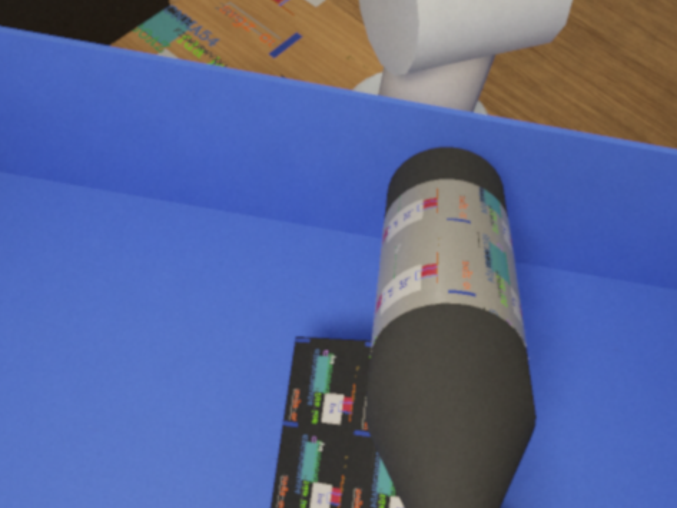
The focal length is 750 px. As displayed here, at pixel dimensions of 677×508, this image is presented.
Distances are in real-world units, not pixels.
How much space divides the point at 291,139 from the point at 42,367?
0.786 ft

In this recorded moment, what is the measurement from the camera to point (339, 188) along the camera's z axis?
1.857 ft

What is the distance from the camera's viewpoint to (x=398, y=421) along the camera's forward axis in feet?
1.023

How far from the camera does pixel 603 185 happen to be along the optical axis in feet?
1.692

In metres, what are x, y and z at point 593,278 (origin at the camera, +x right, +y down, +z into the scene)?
(0.212, 0.020, 0.622)

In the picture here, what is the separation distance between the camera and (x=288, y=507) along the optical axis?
452mm

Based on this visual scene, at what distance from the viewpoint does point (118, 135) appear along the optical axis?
0.549 m

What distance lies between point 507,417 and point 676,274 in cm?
36.1

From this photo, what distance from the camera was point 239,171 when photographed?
0.566 meters

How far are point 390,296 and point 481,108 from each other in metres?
0.340

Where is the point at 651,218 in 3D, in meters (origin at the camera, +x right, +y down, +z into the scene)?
(0.228, -0.026, 0.541)

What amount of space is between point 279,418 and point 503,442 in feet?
0.868

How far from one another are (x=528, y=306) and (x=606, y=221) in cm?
9.5

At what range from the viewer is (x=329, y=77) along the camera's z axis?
0.703m

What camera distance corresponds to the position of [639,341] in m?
0.598

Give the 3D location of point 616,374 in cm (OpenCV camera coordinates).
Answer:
(21.6, 9.3, 58.2)

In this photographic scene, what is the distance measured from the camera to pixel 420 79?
0.540 meters
